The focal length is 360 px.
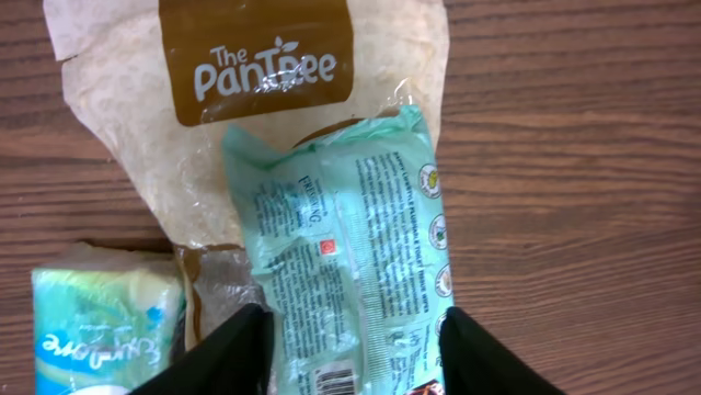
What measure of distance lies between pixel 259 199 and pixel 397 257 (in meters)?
0.05

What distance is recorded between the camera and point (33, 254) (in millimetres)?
154

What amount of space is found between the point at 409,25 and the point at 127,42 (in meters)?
0.11

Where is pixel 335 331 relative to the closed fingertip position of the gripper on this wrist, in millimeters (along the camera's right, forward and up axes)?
(-5, 34, -15)

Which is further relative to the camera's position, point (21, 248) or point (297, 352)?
point (21, 248)

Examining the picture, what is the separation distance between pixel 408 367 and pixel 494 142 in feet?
0.39

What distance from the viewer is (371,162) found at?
0.12m

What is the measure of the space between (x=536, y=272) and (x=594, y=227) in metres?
0.04

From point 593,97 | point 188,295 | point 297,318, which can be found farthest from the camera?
point 593,97

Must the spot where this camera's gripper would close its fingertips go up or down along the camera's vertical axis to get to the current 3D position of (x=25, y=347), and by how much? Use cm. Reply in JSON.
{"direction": "down", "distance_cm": 3.5}

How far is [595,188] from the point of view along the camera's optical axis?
0.20m

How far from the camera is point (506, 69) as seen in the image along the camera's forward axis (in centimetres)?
17.8

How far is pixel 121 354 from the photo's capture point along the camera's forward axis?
14.3cm

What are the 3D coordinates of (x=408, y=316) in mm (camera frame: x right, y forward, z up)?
(21, 132, -44)

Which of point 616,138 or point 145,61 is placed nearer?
point 145,61

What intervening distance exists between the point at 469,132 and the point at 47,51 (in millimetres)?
186

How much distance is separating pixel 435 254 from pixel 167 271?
0.11 m

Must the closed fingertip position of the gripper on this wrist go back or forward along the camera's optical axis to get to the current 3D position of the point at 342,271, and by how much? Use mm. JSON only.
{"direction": "forward", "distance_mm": 35}

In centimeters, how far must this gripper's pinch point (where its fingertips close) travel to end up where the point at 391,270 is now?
3.9

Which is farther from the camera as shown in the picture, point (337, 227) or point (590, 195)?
point (590, 195)

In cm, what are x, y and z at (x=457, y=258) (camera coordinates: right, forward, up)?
(5.9, 19.8, -3.3)

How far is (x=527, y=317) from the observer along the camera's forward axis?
21.8 centimetres

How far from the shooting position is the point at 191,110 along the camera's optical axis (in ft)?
0.41

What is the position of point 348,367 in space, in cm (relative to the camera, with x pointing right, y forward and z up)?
(-0.1, 13.1, -6.2)

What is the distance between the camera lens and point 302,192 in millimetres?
120

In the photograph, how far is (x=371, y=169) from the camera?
121 mm

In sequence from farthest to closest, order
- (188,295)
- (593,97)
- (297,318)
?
(593,97) → (188,295) → (297,318)
